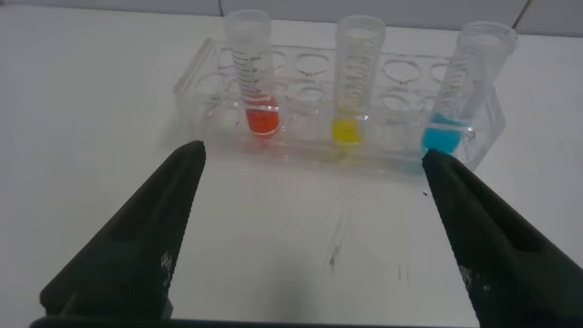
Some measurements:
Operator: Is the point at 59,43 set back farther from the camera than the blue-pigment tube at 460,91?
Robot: Yes.
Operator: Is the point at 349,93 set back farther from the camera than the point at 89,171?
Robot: No.
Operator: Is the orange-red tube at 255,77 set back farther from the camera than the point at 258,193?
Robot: No.
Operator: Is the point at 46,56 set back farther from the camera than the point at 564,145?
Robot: Yes.
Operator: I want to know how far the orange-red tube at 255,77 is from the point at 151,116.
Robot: ~17.5 cm.
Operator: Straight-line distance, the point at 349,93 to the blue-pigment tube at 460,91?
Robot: ~7.4 cm.
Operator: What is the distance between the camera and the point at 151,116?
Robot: ~33.0 cm.
